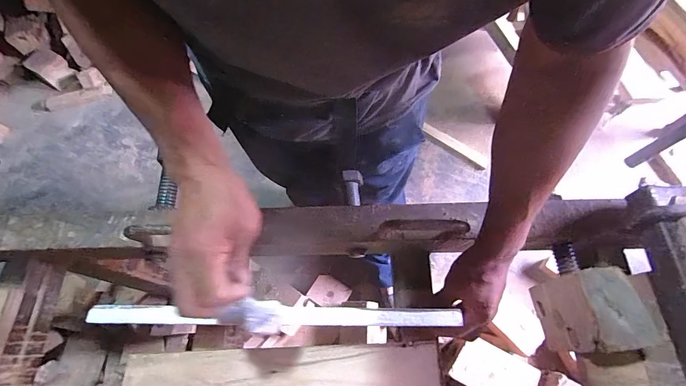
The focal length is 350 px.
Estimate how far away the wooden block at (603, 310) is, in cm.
48.6
